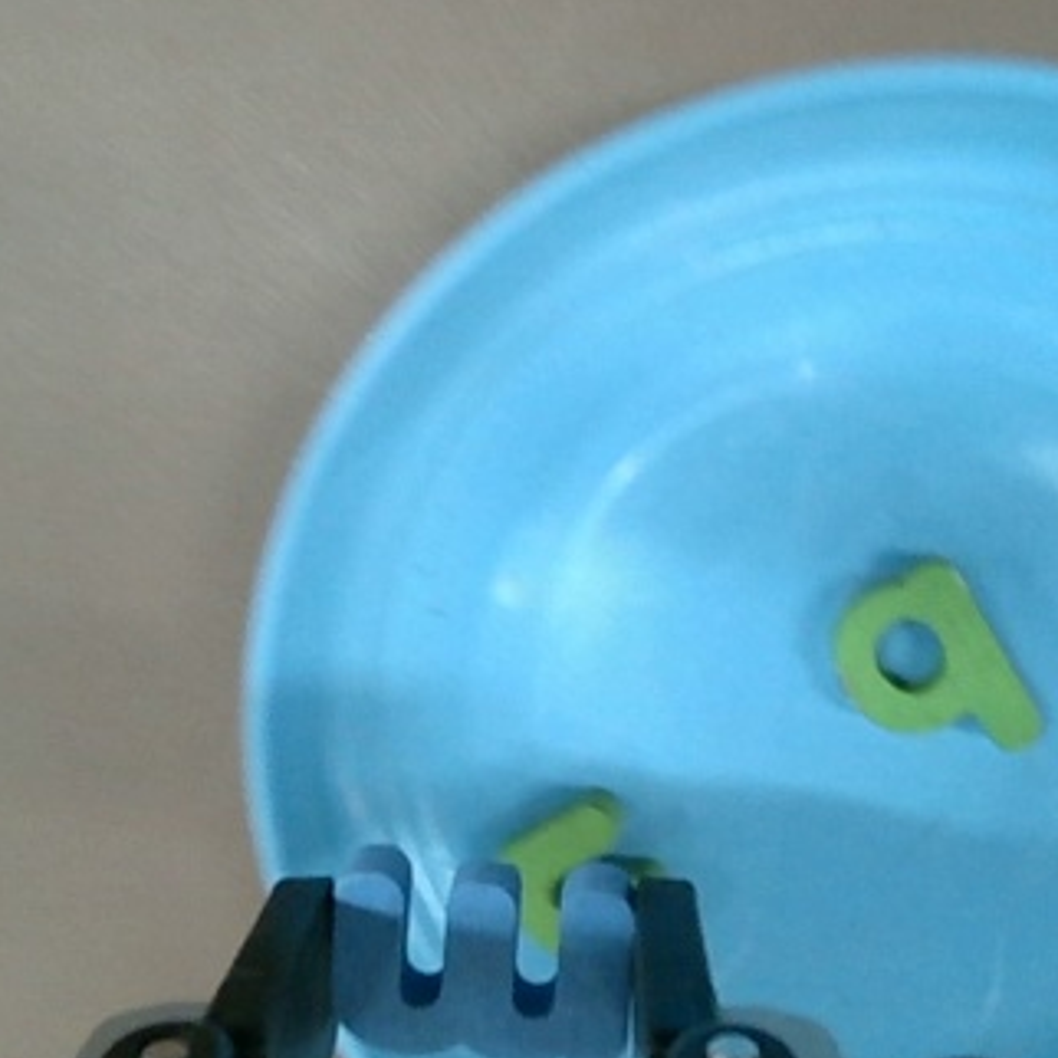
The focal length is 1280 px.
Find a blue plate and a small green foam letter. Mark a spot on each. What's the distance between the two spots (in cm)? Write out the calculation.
Blue plate: pixel (1043, 330), depth ≈ 19.2 cm
Small green foam letter: pixel (977, 681), depth ≈ 19.7 cm
Difference in the image plane ≈ 5.4 cm
Depth difference = 19.7 - 19.2 = 0.5 cm
Distance = √(difference in the image plane² + depth difference²) = √(5.4² + 0.5²) = 5.4 cm
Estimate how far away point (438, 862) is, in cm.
21.1
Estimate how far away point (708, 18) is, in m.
0.20
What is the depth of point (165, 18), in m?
0.21
